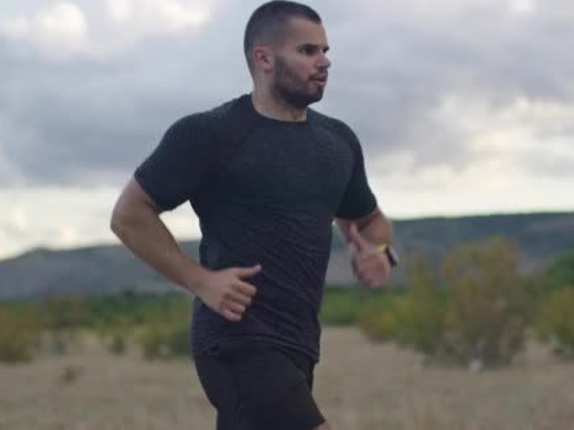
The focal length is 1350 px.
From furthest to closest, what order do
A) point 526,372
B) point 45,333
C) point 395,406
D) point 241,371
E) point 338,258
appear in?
point 338,258
point 45,333
point 526,372
point 395,406
point 241,371

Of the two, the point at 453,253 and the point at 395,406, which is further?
the point at 453,253

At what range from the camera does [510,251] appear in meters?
17.4

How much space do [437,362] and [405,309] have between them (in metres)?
1.92

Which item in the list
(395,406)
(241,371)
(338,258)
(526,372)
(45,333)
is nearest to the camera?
(241,371)

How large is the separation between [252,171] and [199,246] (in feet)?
0.96

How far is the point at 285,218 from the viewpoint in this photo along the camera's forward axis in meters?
3.63

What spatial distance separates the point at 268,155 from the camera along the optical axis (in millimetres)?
3626

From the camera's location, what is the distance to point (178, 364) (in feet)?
69.1

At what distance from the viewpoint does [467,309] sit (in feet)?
57.6

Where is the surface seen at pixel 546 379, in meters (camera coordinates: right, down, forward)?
(2.96, 1.88, 15.32)

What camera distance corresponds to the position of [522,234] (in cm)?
6996

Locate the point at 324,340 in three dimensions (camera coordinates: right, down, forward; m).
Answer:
(0.82, 2.72, 29.16)

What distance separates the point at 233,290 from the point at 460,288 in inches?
569

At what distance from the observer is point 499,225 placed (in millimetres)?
68912

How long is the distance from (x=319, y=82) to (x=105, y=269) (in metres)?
76.3

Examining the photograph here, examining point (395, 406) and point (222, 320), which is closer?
point (222, 320)

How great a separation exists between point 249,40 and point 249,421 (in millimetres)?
1043

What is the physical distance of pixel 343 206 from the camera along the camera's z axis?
4.12 metres

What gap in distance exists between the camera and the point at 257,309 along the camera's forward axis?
3.57 metres

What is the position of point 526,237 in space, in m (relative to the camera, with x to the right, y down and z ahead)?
(12.47, 1.16, 70.01)

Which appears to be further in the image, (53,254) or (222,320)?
(53,254)

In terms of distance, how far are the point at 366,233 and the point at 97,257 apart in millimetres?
76810
